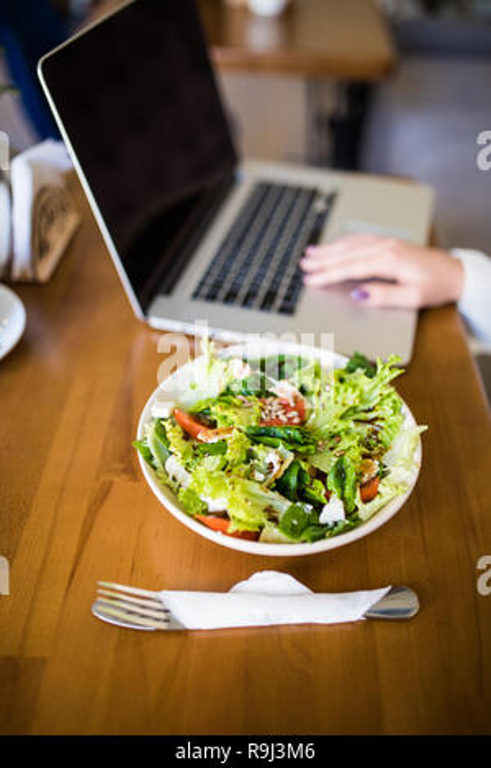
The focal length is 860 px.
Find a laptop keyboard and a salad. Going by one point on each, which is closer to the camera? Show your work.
Laptop keyboard: at (265, 249), depth ≈ 84.5 cm
Salad: at (282, 446), depth ≈ 57.1 cm
Depths: 57.1 < 84.5
Answer: salad
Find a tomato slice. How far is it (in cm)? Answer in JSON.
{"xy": [225, 526], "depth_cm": 54.7}
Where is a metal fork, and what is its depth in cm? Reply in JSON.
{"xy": [161, 618], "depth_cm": 54.2}
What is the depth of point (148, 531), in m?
0.594
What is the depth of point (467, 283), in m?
0.770
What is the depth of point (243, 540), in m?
0.536
